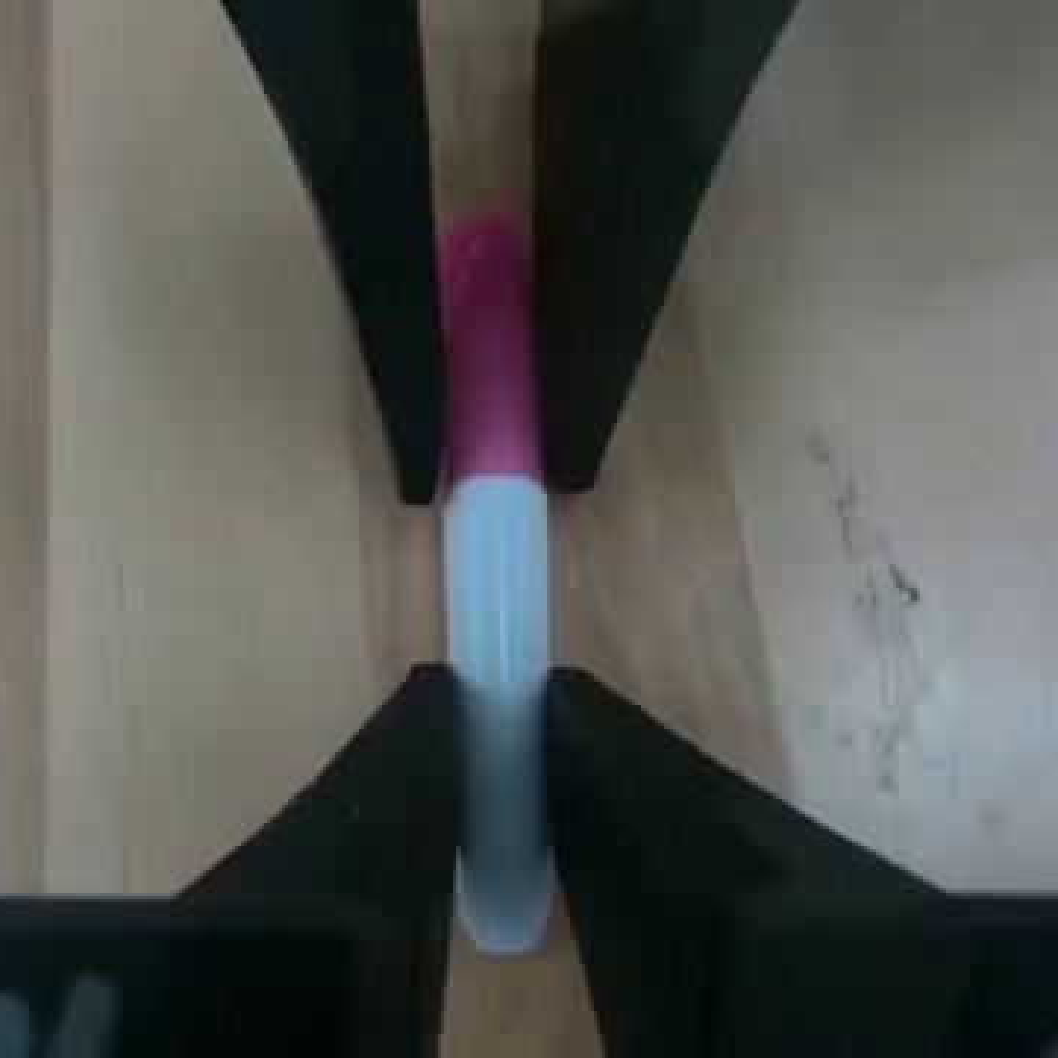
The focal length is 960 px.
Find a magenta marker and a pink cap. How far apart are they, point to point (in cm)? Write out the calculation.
Magenta marker: pixel (495, 504), depth ≈ 10.8 cm
Pink cap: pixel (480, 248), depth ≈ 12.4 cm
Offset in the image plane ≈ 3.4 cm
Depth offset = 12.4 - 10.8 = 1.6 cm
Straight-line distance = √(offset in the image plane² + depth offset²) = √(3.4² + 1.6²) = 3.8 cm
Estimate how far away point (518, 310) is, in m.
0.119
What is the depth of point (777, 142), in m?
0.125
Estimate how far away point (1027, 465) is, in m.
0.109
